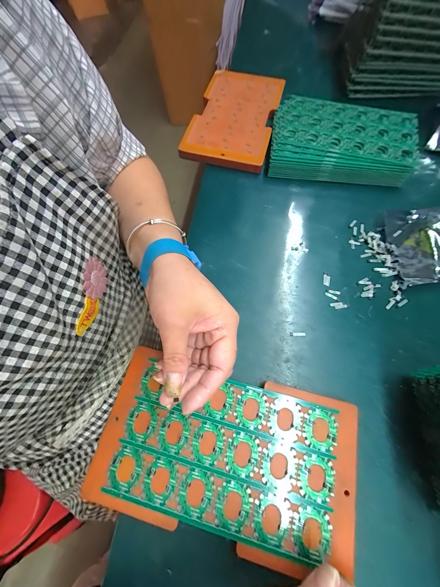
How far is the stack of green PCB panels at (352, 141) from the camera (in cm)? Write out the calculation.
Edge pixels: (271, 135), (418, 150)
Actual span ≈ 23.9 cm
Apparent span = √((418 - 271)² + (150 - 135)²) = 148 px
Focal length ≈ 230 px
Depth = focal length × actual span / apparent span = 230 × 23.9 / 148 = 37.1 cm
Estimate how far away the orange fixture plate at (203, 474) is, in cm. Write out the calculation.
Edge pixels: (110, 413), (356, 504)
Actual span ≈ 24.8 cm
Apparent span = √((356 - 110)² + (504 - 413)²) = 262 px
Depth = focal length × actual span / apparent span = 230 × 24.8 / 262 = 21.8 cm
